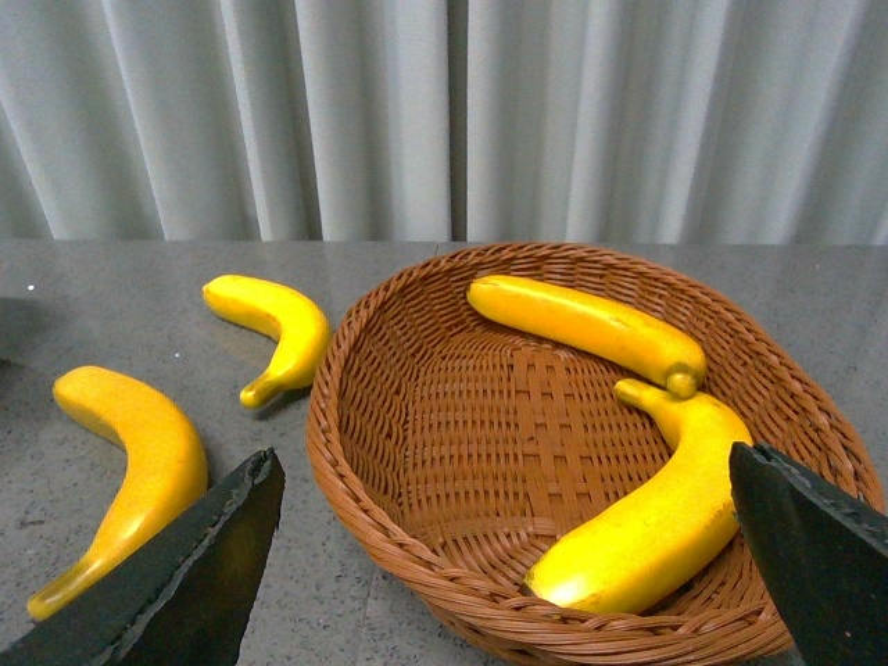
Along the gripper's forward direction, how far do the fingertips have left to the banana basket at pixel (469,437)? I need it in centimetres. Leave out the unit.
17.9

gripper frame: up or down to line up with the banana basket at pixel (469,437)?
down

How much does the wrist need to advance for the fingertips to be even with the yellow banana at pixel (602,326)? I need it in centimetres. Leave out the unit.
25.4

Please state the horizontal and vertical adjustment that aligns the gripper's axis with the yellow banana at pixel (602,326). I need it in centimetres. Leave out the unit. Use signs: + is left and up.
(-9.8, -11.1)

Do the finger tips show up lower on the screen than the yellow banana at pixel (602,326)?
yes

